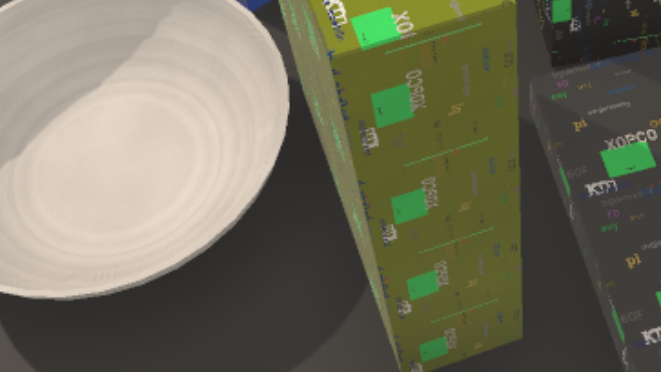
- proximity winner the box at <383, 13> vs the point at <621, 61>: box at <383, 13>
- sensor-to-point at <481, 268> distance (cm): 46.4
- estimated depth of the point at <64, 285> (cm): 55.5
- camera range to the point at <232, 99> (cm): 60.8
